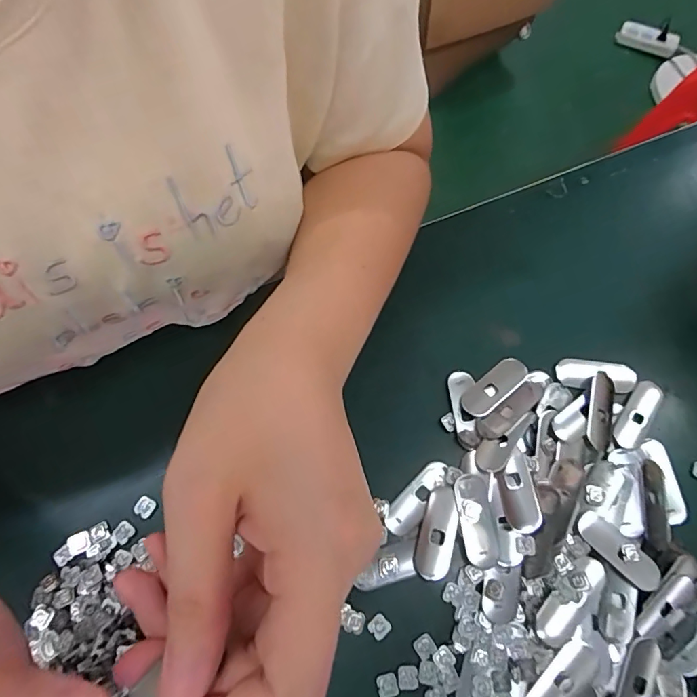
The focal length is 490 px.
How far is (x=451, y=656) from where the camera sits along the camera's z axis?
0.254 meters

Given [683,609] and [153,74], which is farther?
[683,609]

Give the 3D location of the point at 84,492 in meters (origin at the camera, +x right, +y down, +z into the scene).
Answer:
(-0.155, 0.084, 0.284)

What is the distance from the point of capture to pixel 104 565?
0.261 m

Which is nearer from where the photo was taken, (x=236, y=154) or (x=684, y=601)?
(x=236, y=154)

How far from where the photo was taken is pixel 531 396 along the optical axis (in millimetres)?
306

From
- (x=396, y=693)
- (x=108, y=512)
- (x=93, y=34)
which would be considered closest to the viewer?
(x=93, y=34)

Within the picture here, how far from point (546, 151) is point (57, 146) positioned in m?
1.671

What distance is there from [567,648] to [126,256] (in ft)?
0.944

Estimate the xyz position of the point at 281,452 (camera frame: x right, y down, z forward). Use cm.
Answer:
(-2.0, 3.1, 14.5)

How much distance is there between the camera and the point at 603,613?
25.6 cm

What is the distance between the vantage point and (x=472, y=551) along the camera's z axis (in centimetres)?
27.1

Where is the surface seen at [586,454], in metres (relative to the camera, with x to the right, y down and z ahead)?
(0.143, 0.064, 0.292)

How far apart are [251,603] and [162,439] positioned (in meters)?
0.163

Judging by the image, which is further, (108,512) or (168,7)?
(108,512)

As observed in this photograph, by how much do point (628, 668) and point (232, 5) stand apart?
350mm

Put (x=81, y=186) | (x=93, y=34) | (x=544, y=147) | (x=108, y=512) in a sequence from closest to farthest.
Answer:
(x=93, y=34), (x=81, y=186), (x=108, y=512), (x=544, y=147)

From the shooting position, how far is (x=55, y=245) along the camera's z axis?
19.7 cm

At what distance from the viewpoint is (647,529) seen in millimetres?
277

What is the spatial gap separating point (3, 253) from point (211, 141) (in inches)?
3.65

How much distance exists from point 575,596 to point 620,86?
1.622m

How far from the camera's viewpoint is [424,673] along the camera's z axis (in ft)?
0.825

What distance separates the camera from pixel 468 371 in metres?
0.317
